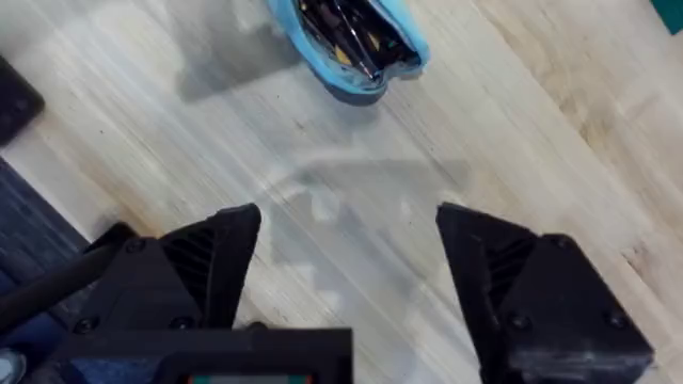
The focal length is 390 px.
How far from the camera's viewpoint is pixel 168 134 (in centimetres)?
38.9

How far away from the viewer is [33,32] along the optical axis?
373 mm

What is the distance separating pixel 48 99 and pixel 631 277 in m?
0.634

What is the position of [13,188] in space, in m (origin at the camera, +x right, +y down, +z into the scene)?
(-1.033, 0.006, 1.207)

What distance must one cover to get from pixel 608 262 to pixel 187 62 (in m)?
0.490

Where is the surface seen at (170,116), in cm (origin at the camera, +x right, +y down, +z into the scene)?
(-17.5, -6.9, 38.7)

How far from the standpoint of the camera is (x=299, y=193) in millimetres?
401

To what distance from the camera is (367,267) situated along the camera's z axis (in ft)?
1.356

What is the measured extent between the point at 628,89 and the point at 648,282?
0.699ft

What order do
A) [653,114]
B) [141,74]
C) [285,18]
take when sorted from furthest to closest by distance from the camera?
1. [653,114]
2. [141,74]
3. [285,18]

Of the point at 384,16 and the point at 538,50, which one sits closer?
the point at 384,16

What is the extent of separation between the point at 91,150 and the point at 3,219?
117.3 cm

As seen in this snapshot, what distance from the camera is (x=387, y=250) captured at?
412 millimetres

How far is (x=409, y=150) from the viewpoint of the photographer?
1.317 ft

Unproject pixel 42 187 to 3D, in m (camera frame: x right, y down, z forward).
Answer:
(-0.304, 0.001, 0.388)

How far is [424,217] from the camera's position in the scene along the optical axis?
1.345 feet

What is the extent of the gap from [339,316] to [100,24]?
0.377 metres

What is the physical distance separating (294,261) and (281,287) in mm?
31

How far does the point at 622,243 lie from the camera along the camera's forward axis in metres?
0.424

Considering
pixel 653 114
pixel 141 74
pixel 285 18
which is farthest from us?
pixel 653 114

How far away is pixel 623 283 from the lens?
0.429 meters

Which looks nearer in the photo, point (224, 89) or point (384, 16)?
point (384, 16)

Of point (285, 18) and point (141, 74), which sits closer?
point (285, 18)
